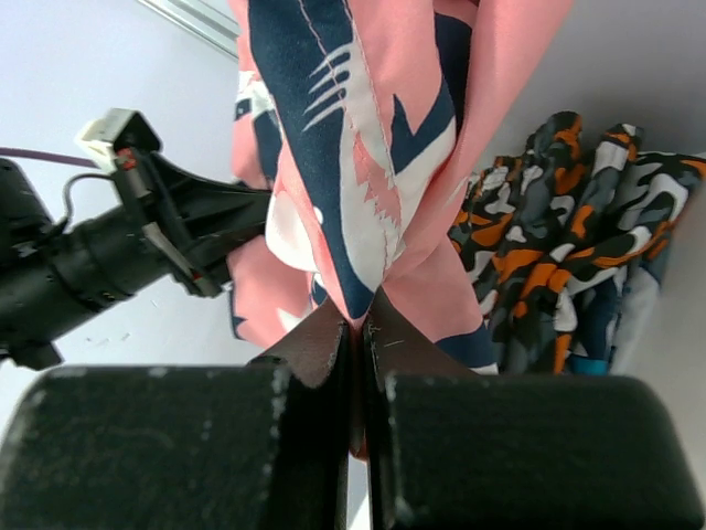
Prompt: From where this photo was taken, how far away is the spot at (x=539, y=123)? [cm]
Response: The camera is separated from the spot at (x=539, y=123) by 35.1 cm.

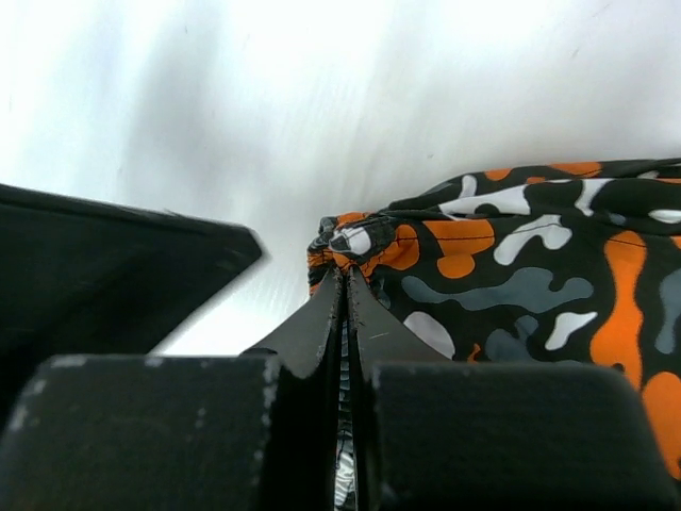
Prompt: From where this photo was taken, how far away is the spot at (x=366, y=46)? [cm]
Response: The camera is separated from the spot at (x=366, y=46) by 22.9 cm.

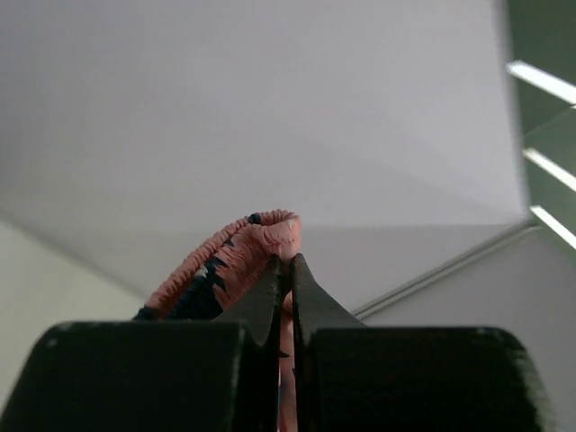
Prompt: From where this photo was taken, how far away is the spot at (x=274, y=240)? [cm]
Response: The camera is separated from the spot at (x=274, y=240) by 15.2 cm.

